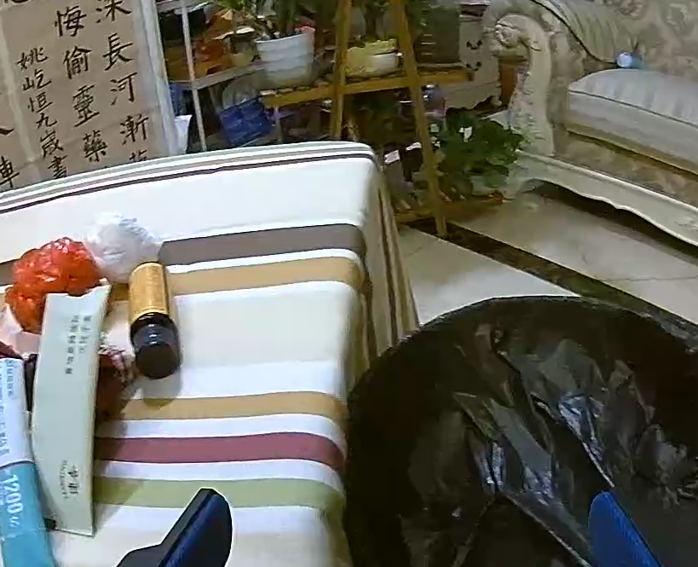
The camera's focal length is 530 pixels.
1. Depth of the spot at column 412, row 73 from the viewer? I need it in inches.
The spot at column 412, row 73 sits 50 inches from the camera.
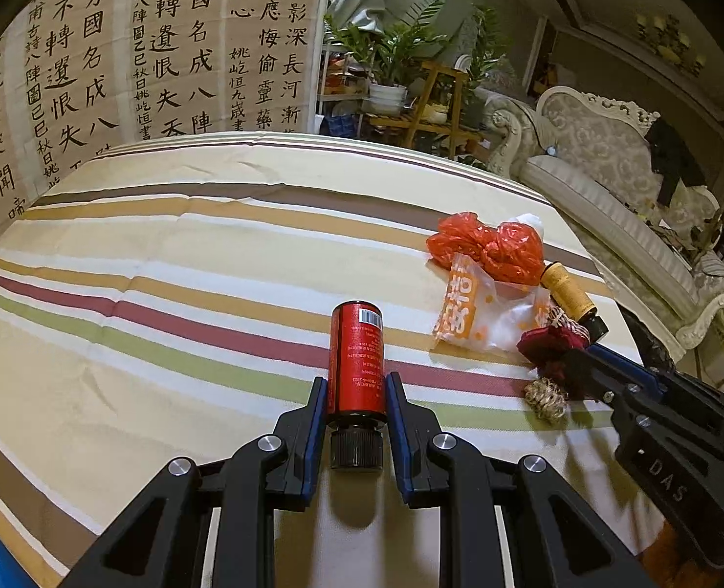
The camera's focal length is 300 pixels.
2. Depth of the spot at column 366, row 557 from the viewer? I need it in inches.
The spot at column 366, row 557 sits 3 inches from the camera.
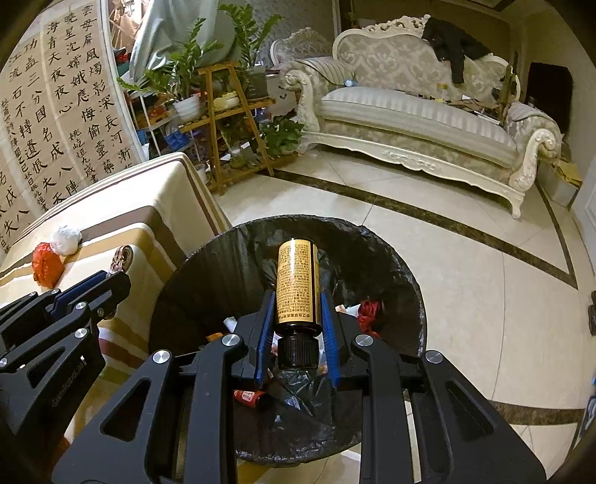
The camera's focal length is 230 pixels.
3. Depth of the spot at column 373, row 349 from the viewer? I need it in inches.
The spot at column 373, row 349 sits 3 inches from the camera.
